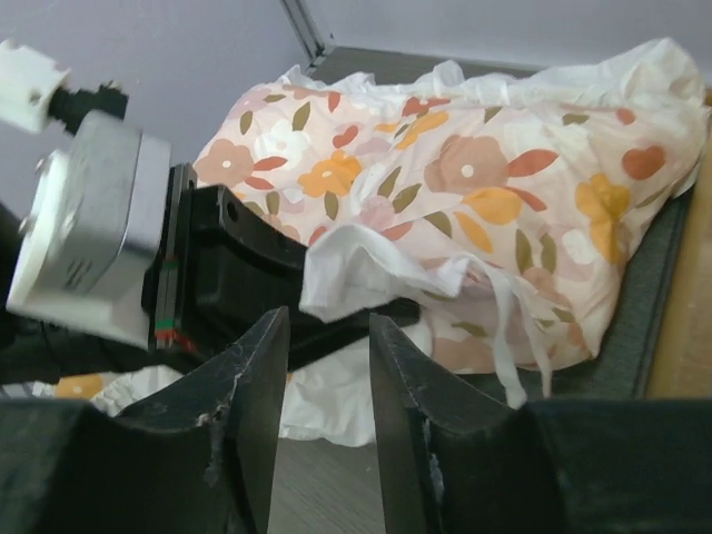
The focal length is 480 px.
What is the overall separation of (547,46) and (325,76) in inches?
13.81

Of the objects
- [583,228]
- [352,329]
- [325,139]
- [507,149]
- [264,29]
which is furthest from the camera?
[264,29]

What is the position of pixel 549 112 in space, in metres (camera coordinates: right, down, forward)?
(0.148, -0.119, 0.375)

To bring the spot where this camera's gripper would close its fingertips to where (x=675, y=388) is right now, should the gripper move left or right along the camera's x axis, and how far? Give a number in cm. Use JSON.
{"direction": "right", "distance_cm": 11.7}

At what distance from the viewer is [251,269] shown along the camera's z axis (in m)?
0.185

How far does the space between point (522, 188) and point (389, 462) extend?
0.980ft

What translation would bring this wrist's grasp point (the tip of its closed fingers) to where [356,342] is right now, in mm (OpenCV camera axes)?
(9, 21, 99)

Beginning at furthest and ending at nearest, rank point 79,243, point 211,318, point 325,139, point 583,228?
point 325,139, point 583,228, point 211,318, point 79,243

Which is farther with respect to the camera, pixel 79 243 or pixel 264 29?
pixel 264 29

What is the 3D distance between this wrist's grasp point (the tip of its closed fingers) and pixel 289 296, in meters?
0.058

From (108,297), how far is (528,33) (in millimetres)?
662

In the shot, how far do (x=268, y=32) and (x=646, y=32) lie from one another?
1.819ft

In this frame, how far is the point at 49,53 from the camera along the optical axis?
0.584m

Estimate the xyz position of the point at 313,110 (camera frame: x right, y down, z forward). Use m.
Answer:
(-0.049, -0.176, 0.539)

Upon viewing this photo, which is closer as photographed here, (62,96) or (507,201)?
(62,96)

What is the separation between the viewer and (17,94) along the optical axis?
0.426 feet

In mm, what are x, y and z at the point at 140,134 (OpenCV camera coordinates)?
(-61, -38, 134)

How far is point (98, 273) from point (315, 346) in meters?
0.128

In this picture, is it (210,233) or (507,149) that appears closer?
(210,233)

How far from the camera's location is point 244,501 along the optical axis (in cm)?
8.2

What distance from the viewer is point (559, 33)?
0.614 meters

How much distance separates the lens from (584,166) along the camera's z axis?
34.8 cm

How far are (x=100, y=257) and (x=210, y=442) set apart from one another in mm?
84

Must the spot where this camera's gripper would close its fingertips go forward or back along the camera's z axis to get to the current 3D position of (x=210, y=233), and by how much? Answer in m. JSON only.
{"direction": "forward", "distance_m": 0.030}

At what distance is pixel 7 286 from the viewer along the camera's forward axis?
0.591 ft

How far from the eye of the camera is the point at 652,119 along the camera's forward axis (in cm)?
37.4

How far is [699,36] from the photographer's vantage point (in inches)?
20.61
